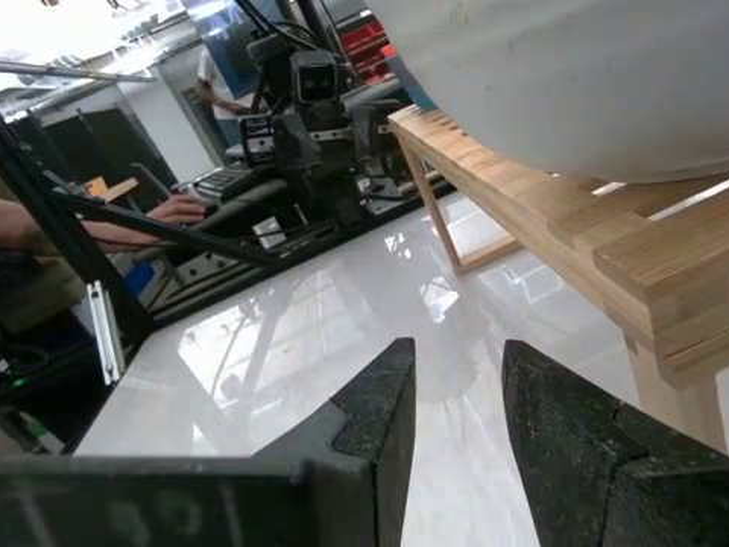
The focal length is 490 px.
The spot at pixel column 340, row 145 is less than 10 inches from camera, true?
No
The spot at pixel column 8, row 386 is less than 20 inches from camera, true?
No
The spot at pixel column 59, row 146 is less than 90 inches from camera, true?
No
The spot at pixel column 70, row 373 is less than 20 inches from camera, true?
No
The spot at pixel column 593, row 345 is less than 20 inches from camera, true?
Yes
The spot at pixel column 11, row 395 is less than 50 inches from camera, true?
Yes
